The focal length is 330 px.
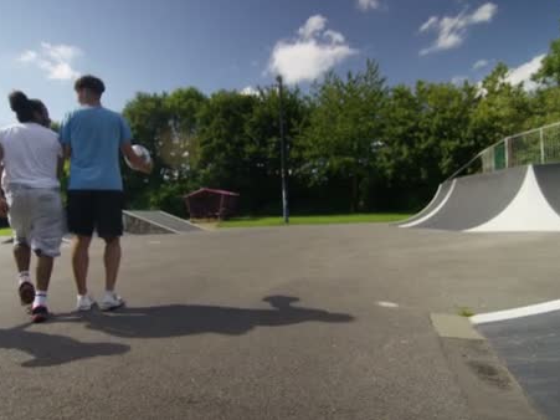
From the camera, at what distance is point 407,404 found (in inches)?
58.0

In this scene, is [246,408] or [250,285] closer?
[246,408]

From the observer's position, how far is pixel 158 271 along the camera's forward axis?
4.61 meters

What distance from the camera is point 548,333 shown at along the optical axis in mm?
2216

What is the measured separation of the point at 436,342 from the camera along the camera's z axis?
7.10 ft

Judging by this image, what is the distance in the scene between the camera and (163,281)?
3960 millimetres

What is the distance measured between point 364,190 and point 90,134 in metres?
29.5

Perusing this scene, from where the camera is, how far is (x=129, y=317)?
2.58m

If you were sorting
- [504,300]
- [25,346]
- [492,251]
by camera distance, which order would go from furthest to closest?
1. [492,251]
2. [504,300]
3. [25,346]

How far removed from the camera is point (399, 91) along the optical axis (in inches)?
1226

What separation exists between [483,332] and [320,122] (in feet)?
88.1

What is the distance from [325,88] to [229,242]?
78.5ft

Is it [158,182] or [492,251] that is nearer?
[492,251]

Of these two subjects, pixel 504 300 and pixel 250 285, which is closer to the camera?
pixel 504 300

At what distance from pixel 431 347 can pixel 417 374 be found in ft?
1.36

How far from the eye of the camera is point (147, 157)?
303 centimetres

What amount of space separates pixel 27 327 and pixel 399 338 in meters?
2.67

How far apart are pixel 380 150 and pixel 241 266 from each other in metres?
26.1

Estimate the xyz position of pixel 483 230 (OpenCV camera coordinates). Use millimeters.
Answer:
(5066, 511, 8862)

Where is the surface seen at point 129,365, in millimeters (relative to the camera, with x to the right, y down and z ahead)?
(-823, 850, 1741)

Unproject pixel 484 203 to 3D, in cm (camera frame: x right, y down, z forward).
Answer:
(647, -22, 1126)

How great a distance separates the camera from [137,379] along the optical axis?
5.24 feet

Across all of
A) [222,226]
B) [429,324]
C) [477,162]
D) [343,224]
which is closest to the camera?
[429,324]
